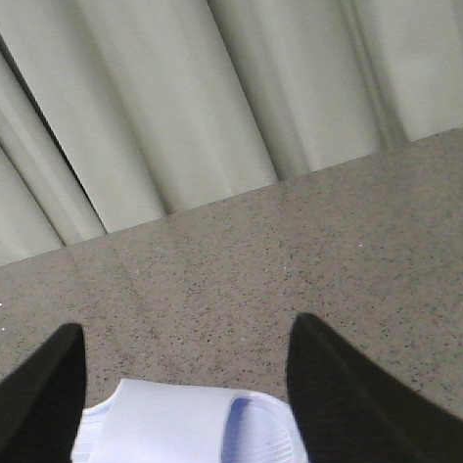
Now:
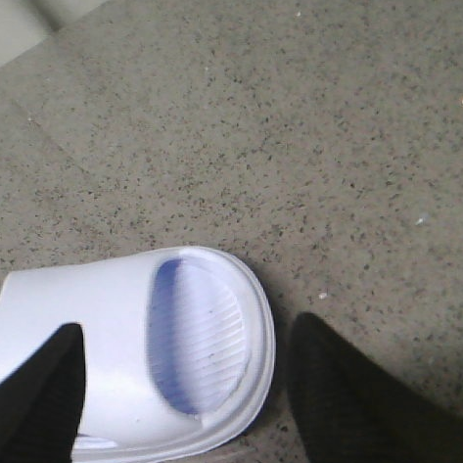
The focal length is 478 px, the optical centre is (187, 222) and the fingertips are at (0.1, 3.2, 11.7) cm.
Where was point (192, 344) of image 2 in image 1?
out of view
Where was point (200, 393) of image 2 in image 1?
out of view
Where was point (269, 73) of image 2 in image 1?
[333, 282]
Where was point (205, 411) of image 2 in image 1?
out of view
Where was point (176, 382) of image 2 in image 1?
out of view
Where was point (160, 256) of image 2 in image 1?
[235, 393]
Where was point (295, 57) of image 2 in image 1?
[354, 275]
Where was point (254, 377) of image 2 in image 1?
out of view
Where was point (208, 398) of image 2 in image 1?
out of view
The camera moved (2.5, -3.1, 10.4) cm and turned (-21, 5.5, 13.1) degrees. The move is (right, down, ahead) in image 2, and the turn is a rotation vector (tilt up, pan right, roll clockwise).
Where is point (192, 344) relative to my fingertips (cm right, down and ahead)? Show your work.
Match in image 1: out of view, so can't triangulate
Depth ≈ 21.7 cm
Right of the camera = (x − centre x) × depth ÷ focal length = (192 − 187) × 21.7 ÷ 478 = 0.2 cm
Down from the camera = (y − centre y) × depth ÷ focal length = (344 − 222) × 21.7 ÷ 478 = 5.5 cm
From the fingertips = (right, down, depth) − fingertips = (0.2, 5.5, 21.7) − (0.1, 3.2, 11.7) = (0.1, 2.3, 10.0) cm
Is that point where the fingertips would close? no
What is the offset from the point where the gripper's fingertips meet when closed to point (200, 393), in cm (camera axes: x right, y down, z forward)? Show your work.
Match in image 1: out of view, so can't triangulate
Depth ≈ 19.7 cm
Right of the camera = (x − centre x) × depth ÷ focal length = (200 − 187) × 19.7 ÷ 478 = 0.5 cm
Down from the camera = (y − centre y) × depth ÷ focal length = (393 − 222) × 19.7 ÷ 478 = 7.0 cm
From the fingertips = (right, down, depth) − fingertips = (0.5, 7.0, 19.7) − (0.1, 3.2, 11.7) = (0.4, 3.8, 8.0) cm
Is that point where the fingertips would close? no
